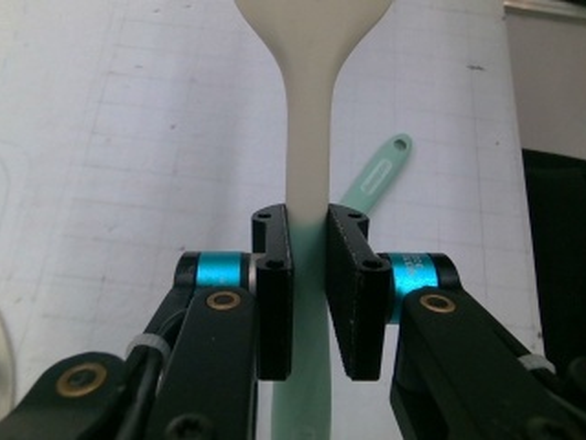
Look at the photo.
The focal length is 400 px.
As seen in the photo, which lies farther from the camera: the spatula at (x=308, y=138) or point (x=473, y=154)? Answer: Point (x=473, y=154).
What's the distance from my viewpoint to point (x=129, y=301)? Answer: Roughly 7 inches.
If you stretched a string from point (x=79, y=182) straight to the spatula at (x=308, y=138), how long would it be? Answer: Roughly 6 inches.
Estimate the camera's range to point (x=196, y=248). Answer: Roughly 8 inches.
Camera-to-point (x=442, y=264) range? Answer: Roughly 3 inches.
camera to point (x=354, y=189) distance pls Answer: Roughly 8 inches.
Note to self: check how much farther point (x=449, y=41) is from the camera than point (x=79, y=182). Answer: Roughly 2 inches.
